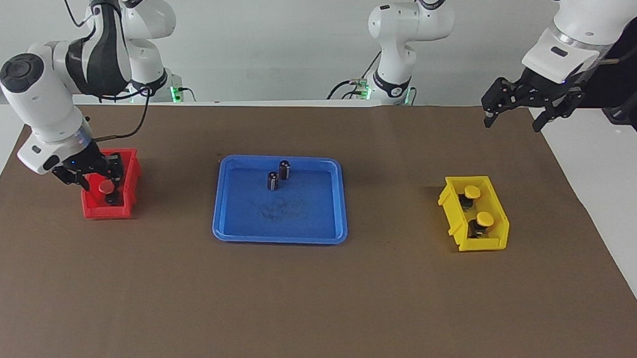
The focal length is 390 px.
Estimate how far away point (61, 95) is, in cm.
64.4
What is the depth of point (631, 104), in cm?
123.1
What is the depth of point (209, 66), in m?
1.88
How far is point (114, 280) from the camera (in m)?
0.90
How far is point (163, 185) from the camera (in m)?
1.06
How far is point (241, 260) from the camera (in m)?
0.94
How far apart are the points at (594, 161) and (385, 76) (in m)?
0.66
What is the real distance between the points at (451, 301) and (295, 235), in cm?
38.4
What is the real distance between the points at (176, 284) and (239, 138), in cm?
46.8
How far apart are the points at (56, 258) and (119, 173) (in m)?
0.28
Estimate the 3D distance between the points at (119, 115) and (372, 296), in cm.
90.3
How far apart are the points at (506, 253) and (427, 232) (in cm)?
19.2
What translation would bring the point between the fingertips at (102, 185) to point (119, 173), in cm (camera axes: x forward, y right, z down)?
-5.2, 5.8, -2.8
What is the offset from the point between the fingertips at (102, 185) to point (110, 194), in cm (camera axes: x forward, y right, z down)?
8.8, -1.8, 2.2
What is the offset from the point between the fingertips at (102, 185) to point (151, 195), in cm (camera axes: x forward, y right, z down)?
13.8, 6.9, 2.7
